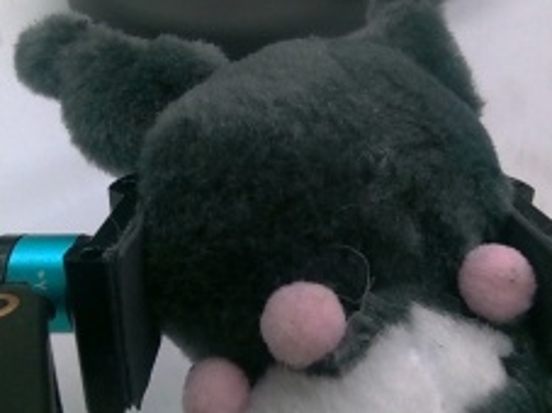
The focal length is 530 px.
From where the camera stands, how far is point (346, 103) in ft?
0.276

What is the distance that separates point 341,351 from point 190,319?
0.081 ft

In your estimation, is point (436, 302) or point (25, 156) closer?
point (436, 302)

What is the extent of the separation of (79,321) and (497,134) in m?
0.236

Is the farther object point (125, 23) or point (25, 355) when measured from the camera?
point (125, 23)

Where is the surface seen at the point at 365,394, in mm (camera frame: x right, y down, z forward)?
(12, 25, 69)

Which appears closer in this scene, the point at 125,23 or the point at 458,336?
the point at 458,336

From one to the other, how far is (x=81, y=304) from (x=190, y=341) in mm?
18

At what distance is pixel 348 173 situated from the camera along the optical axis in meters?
0.080

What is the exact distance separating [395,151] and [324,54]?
0.022 meters

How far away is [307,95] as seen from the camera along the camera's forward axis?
84 millimetres

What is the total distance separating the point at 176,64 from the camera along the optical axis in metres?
0.098

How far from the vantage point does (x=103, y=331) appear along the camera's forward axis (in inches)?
3.01

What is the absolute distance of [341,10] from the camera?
0.264 metres

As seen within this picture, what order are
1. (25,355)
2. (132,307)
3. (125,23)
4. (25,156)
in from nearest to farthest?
(25,355) < (132,307) < (25,156) < (125,23)

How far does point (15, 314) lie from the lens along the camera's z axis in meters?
0.066

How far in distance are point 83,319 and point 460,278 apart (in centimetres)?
5.6

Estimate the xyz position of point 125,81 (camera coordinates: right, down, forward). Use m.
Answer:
(-0.028, -0.023, 0.098)

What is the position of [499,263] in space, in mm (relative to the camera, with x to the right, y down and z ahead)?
(33, 8, 79)

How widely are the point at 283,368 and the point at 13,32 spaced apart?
0.251 m

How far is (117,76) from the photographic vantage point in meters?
0.098

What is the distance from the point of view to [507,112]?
0.272m

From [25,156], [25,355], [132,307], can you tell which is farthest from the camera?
[25,156]
